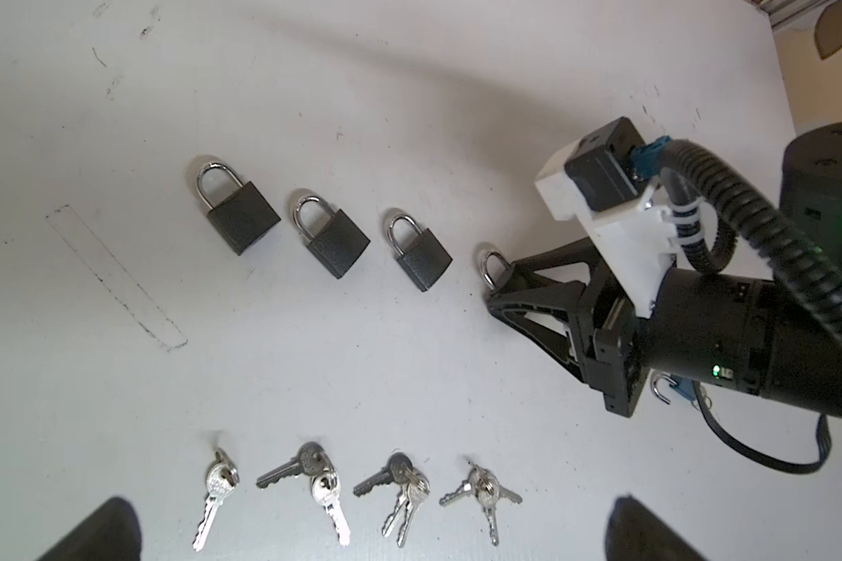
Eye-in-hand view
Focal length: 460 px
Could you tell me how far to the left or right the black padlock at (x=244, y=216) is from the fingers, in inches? 2.8 left
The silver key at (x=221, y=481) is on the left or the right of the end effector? left
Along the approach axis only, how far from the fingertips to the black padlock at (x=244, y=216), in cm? 18.9
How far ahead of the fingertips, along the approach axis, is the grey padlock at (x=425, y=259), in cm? 22.0
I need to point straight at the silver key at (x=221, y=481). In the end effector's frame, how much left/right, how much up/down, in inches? 3.1 left / 4.6 down
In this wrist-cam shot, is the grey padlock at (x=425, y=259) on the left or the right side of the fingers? right
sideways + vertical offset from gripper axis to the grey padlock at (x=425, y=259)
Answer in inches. 1.5 right / 2.1 down
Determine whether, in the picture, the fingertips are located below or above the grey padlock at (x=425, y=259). below
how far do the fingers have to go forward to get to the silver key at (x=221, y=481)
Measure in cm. 10.8
